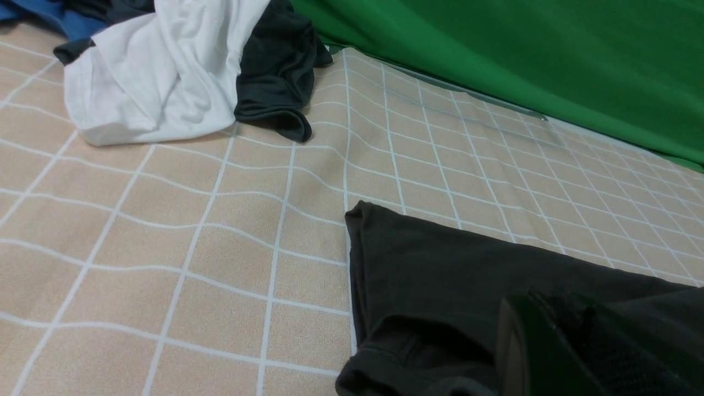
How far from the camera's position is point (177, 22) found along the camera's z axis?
398 millimetres

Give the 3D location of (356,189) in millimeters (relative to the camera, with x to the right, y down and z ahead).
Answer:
(2, -11, 387)

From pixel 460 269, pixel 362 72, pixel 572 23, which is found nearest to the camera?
pixel 460 269

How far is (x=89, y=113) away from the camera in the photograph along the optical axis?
0.335 m

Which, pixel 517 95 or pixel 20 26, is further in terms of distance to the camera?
pixel 517 95

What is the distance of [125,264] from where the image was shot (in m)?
0.260

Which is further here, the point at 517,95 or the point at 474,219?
the point at 517,95

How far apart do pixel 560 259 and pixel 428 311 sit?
0.152m

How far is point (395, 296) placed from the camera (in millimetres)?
295

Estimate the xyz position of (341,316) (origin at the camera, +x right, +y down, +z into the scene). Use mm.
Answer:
(-7, 64, 281)

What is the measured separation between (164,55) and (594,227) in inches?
16.05

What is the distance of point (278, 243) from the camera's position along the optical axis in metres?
0.310

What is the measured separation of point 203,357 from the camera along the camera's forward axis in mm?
234

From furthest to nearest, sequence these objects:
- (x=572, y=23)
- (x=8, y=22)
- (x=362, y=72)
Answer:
(x=572, y=23) → (x=362, y=72) → (x=8, y=22)

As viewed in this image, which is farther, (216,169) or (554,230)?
(554,230)

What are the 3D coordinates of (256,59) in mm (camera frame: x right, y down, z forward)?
(-87, -129, 443)

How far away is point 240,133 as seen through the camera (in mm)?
393

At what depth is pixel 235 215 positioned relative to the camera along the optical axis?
1.039 ft

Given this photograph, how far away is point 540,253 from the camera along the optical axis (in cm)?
38.8

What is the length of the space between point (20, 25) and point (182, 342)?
0.333 metres

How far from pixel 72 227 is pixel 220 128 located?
13.9cm

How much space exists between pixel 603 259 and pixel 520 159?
5.79 inches

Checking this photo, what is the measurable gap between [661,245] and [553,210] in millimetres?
119
